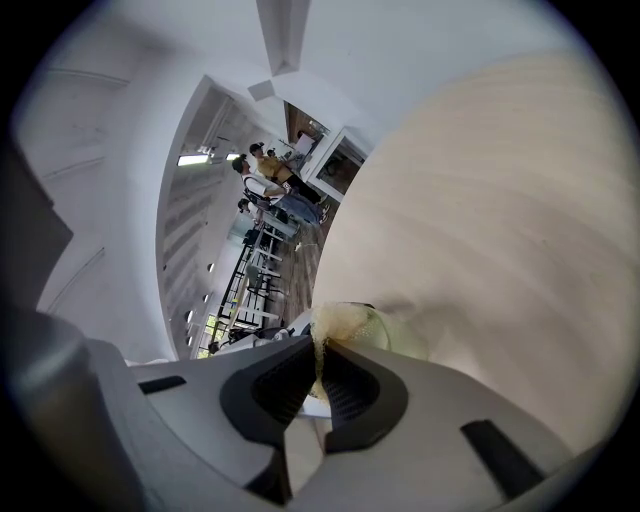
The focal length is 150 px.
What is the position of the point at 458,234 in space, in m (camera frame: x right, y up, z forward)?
(0.164, 0.030, 0.143)

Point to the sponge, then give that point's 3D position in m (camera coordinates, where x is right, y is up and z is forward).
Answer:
(336,322), at (0.012, -0.047, 0.108)

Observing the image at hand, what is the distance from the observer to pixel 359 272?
266 mm

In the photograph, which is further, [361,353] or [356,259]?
[356,259]

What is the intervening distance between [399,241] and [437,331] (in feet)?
0.45

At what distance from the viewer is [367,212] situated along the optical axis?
319 mm

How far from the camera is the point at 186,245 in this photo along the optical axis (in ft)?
11.35

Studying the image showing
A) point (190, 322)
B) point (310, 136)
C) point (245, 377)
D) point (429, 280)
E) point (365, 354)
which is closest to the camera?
point (245, 377)

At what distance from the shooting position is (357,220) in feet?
1.11

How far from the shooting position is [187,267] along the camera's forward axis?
12.910 feet

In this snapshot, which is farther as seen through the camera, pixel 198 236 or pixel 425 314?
pixel 198 236

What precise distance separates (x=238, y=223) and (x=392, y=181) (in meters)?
4.83

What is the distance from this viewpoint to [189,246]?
3635 mm

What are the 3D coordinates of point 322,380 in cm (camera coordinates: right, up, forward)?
(0.1, -9.1, 9.7)

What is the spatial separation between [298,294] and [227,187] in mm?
3935

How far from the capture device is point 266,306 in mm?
2967

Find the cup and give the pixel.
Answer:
(399,337)

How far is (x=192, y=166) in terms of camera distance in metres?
2.34

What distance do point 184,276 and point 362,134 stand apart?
5713 mm
